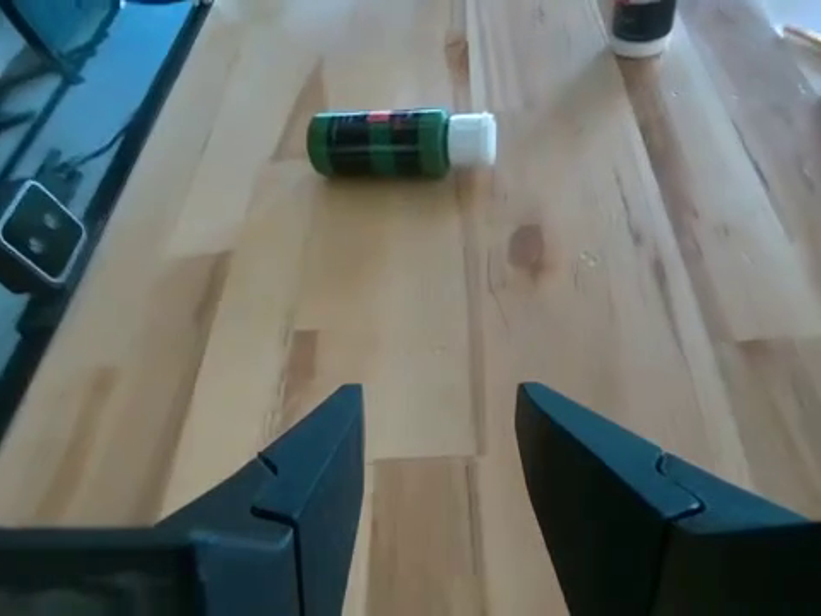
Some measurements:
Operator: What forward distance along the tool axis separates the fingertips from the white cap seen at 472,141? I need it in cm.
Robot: about 19 centimetres
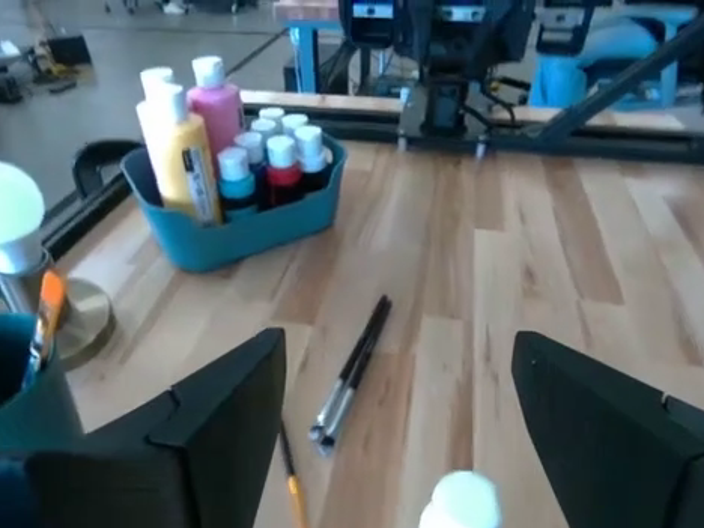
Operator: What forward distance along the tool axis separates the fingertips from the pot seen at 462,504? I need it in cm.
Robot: about 5 centimetres
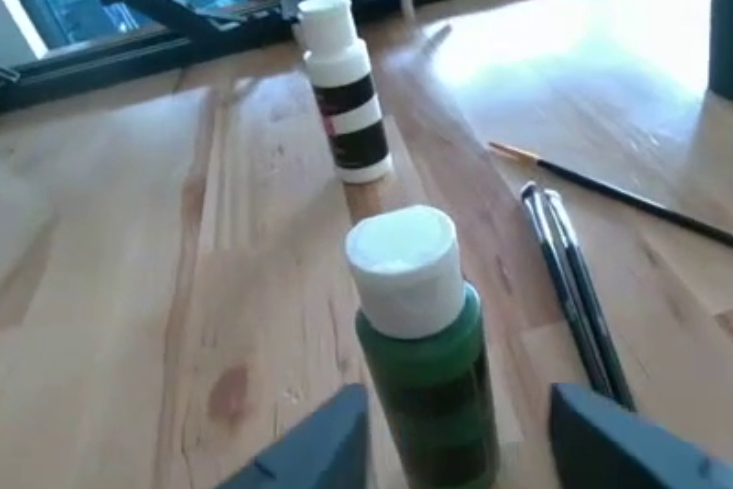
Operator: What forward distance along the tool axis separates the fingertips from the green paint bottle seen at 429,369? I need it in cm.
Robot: about 4 centimetres
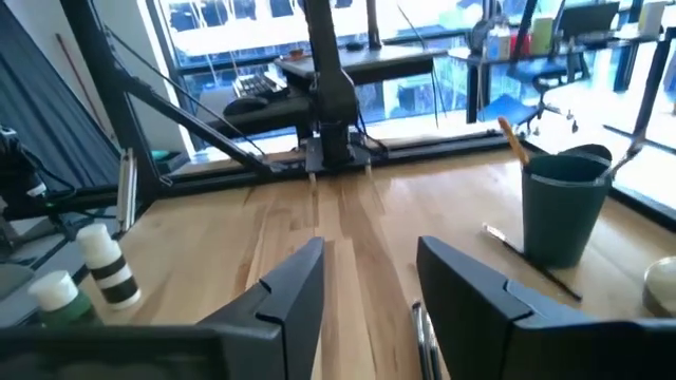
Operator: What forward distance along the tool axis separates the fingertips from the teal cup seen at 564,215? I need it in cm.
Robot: about 21 centimetres
